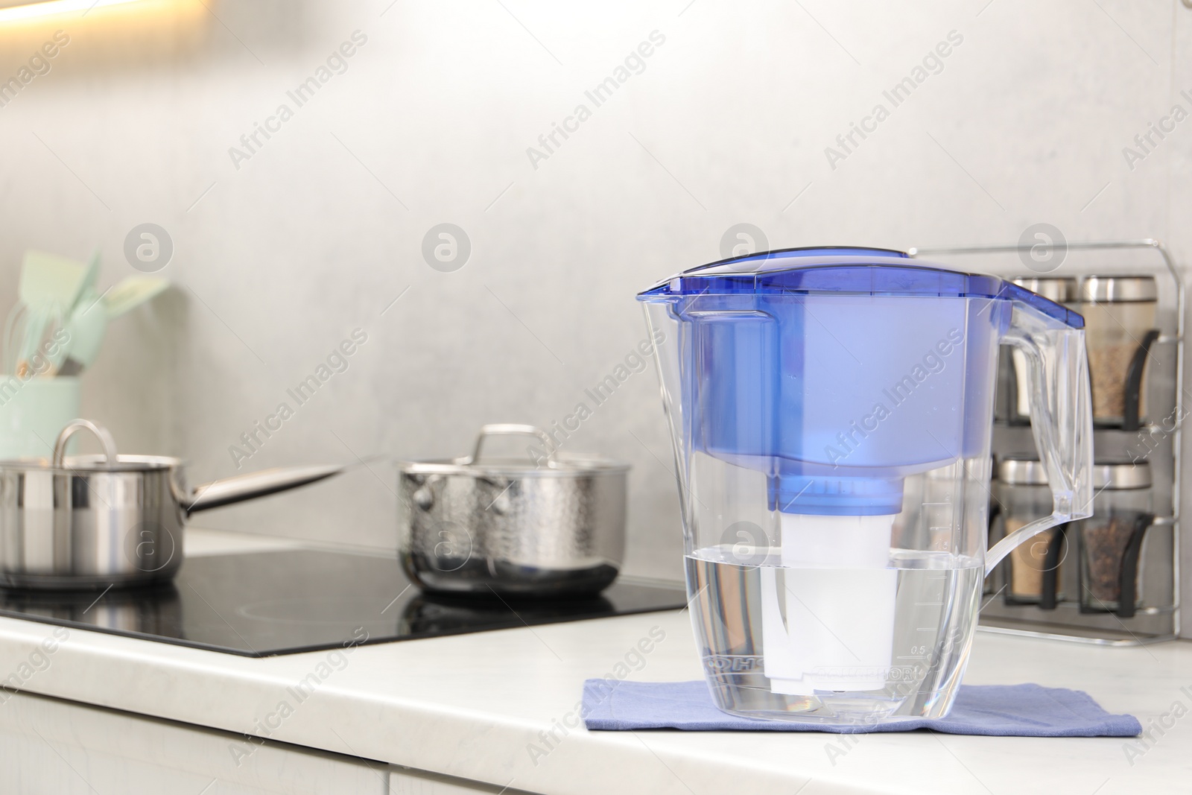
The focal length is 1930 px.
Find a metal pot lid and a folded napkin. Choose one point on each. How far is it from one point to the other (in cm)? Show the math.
Metal pot lid: pixel (516, 466), depth ≈ 165.5 cm
Folded napkin: pixel (965, 713), depth ≈ 109.1 cm
Difference across the image ≈ 30.2 cm
Depth difference = 165.5 - 109.1 = 56.4 cm
Distance = √(difference across the image² + depth difference²) = √(30.2² + 56.4²) = 64.0 cm
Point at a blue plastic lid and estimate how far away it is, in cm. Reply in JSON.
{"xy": [845, 278], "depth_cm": 105.4}
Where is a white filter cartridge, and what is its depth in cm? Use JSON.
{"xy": [828, 604], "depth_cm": 104.9}
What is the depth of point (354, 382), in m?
2.021
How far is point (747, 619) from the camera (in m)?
1.066
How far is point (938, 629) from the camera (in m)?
1.058
